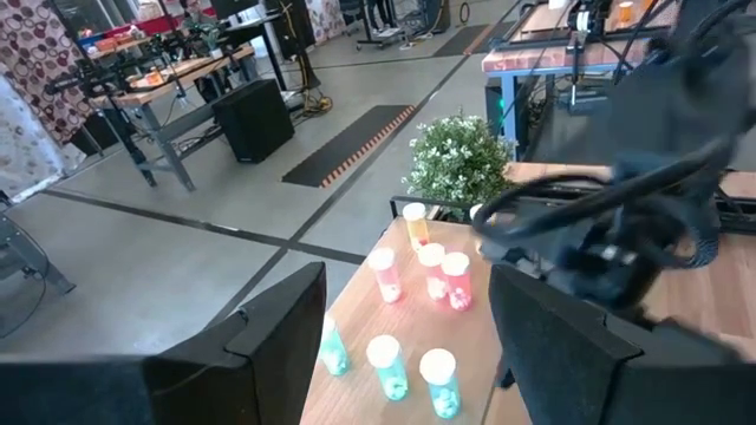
| object width the white cap @ (437,361) | 27 millimeters |
| camera range to the white cap @ (437,361) | 293 millimeters |
| the pale blue-green medicine bottle @ (384,350) camera depth | 314 millimeters |
